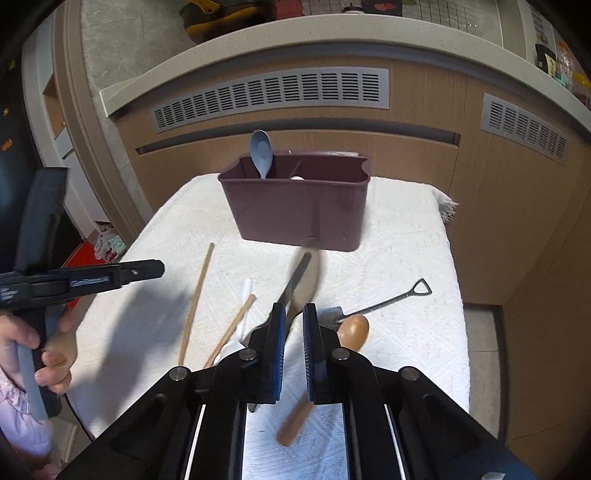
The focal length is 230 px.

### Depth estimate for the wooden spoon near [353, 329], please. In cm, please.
20.3 cm.

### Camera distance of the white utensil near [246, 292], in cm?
27.1 cm.

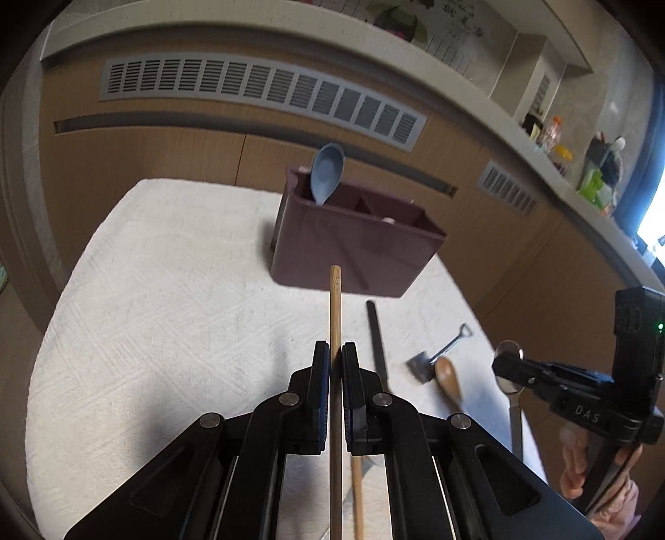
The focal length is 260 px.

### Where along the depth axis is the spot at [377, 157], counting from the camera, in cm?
42.9 cm.

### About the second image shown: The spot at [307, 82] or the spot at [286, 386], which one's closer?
The spot at [286, 386].

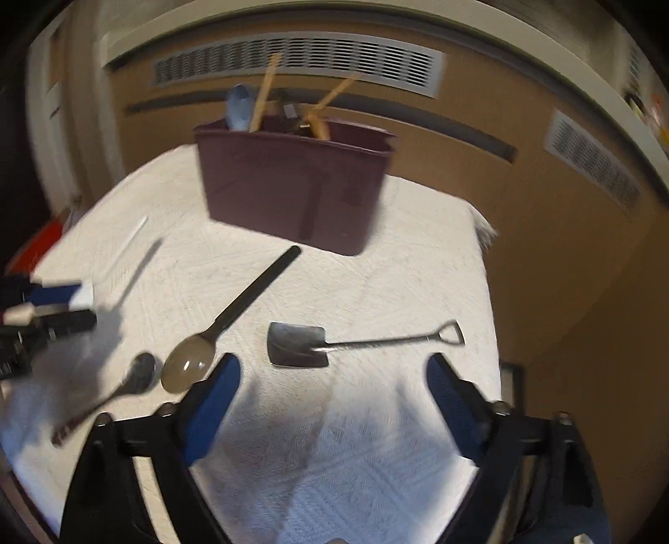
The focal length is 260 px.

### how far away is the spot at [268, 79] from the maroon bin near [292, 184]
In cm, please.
15.2 cm.

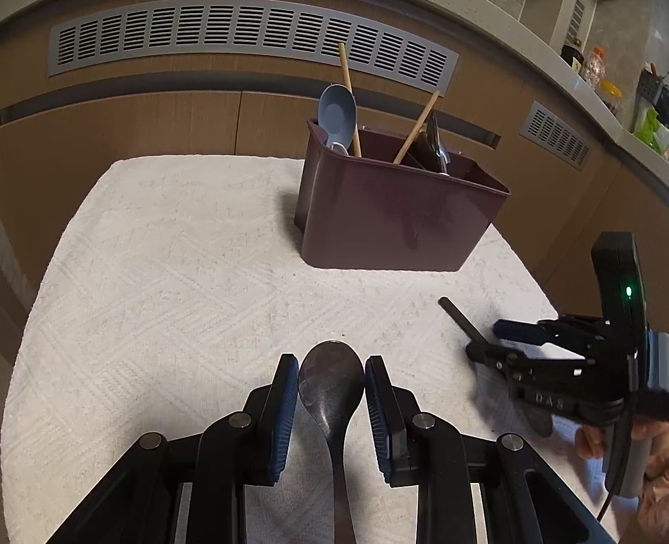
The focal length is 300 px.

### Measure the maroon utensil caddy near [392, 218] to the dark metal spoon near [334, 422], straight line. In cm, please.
17.0 cm.

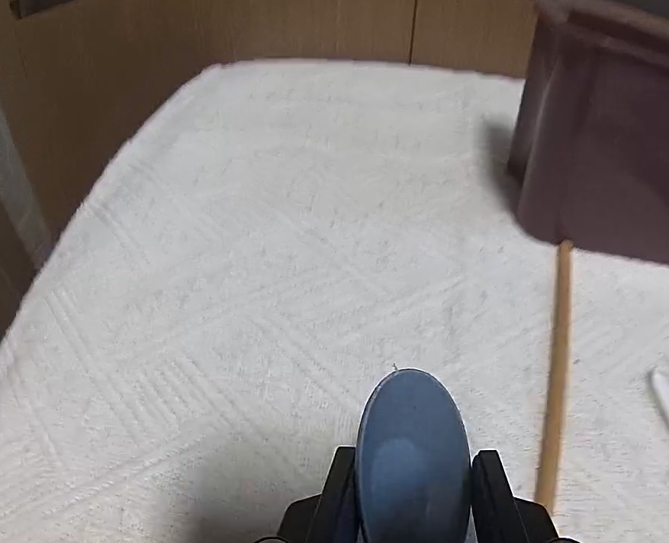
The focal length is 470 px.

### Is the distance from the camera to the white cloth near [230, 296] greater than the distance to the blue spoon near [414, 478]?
Yes.

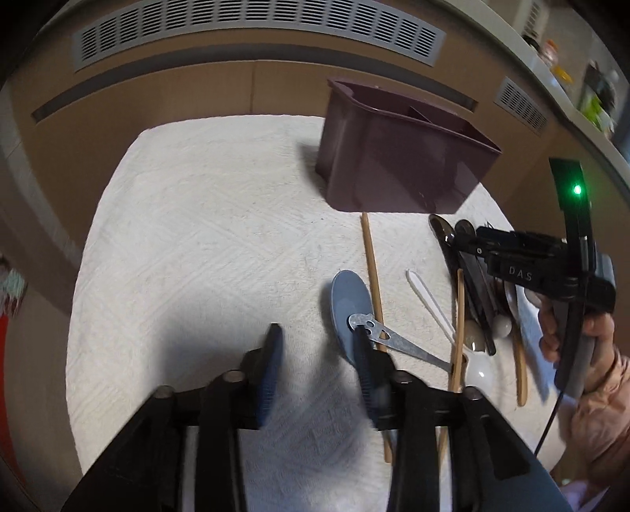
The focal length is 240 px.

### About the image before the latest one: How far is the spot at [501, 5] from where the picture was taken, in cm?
33.0 cm.

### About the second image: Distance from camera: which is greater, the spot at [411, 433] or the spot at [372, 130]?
The spot at [372, 130].

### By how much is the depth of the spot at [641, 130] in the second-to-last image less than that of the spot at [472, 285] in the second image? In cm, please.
60.7 cm.

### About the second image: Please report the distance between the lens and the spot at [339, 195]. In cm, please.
28.9 cm.

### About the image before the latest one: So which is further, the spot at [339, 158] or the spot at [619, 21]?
The spot at [339, 158].

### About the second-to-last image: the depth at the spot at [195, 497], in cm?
13.2 cm.

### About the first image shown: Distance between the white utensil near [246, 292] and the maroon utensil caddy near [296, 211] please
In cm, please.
11.6 cm.

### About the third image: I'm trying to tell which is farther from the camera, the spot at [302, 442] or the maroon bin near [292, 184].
The maroon bin near [292, 184].

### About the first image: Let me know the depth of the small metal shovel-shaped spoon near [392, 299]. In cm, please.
23.8 cm.

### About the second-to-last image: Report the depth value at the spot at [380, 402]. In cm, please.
11.0 cm.

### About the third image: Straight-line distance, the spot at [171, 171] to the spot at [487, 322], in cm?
48.7 cm.

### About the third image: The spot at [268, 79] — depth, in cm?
21.4 cm.

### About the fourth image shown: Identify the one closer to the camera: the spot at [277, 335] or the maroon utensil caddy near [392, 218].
The spot at [277, 335].

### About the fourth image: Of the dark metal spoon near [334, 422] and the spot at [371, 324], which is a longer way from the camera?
The spot at [371, 324].

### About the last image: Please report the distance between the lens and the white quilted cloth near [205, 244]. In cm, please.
17.5 cm.

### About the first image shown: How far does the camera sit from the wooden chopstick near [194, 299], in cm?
27.0 cm.

